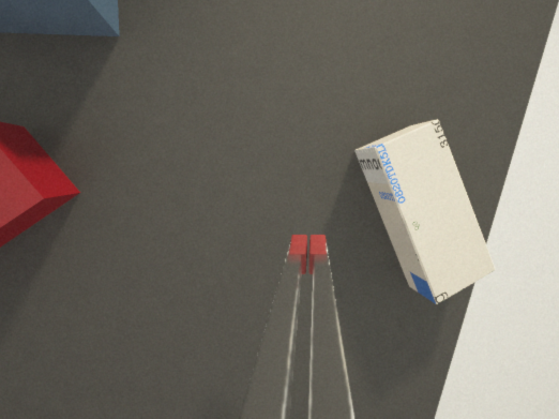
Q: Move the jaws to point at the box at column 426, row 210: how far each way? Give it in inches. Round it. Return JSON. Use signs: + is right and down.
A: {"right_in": 2, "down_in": 0}
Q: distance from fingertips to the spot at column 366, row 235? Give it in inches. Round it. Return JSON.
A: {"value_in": 2}
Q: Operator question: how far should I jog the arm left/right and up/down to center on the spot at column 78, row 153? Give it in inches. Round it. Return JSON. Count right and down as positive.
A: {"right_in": -4, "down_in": -1}
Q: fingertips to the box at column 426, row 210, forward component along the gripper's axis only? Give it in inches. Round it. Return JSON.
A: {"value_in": 1}
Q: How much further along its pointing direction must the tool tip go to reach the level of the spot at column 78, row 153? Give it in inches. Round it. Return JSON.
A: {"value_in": 1}
